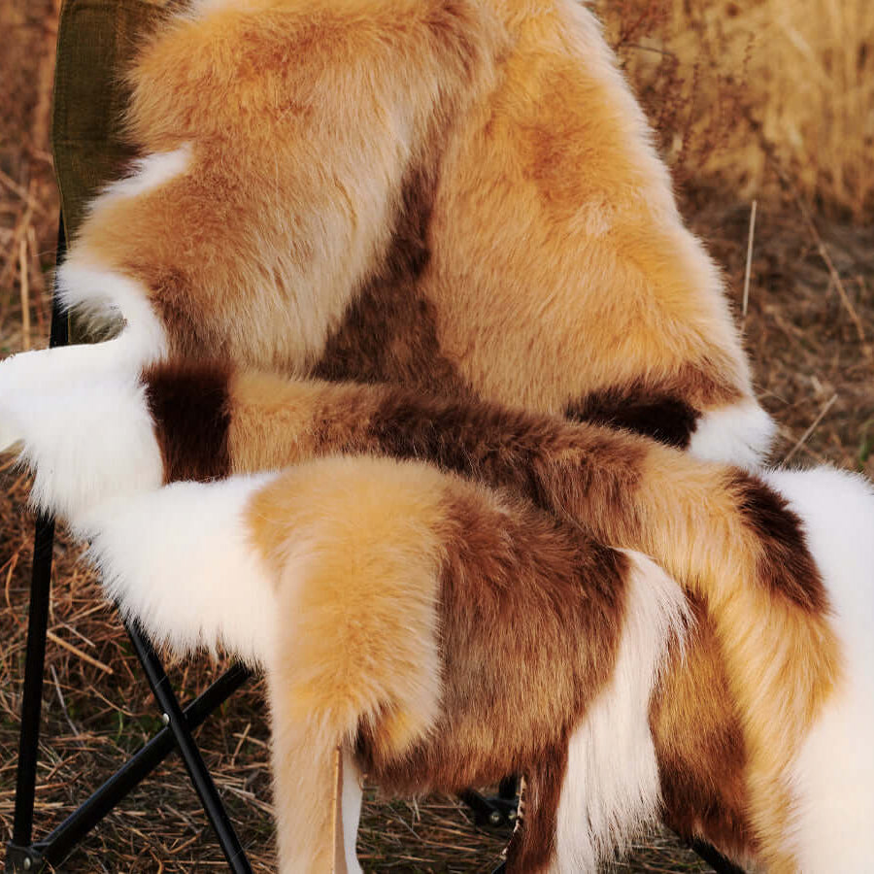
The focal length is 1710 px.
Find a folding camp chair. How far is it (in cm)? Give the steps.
Position in the image: (81, 177)
Endpoints: (87, 0), (108, 809)
Apparent size = √((108 - 87)² + (809 - 0)²) = 809 px
Actual size ≈ 74.0 cm
Depth = focal length × actual size / apparent size = 1710 × 74.0 / 809 = 156.4 cm
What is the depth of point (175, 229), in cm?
147.2
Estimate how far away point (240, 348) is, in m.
1.511
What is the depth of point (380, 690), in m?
1.233
